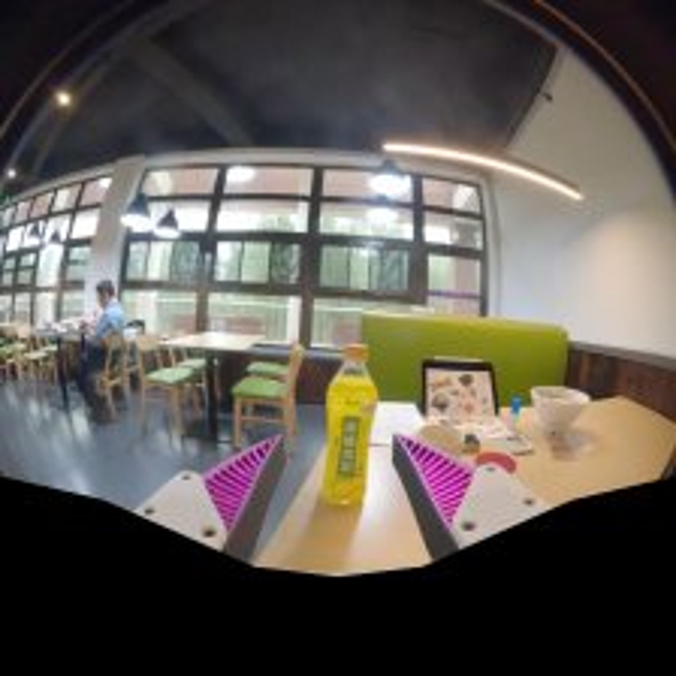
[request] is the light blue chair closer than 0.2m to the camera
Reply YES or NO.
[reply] Light blue chair not visible
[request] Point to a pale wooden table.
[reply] 339,532
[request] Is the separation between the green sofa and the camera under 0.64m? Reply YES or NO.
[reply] NO
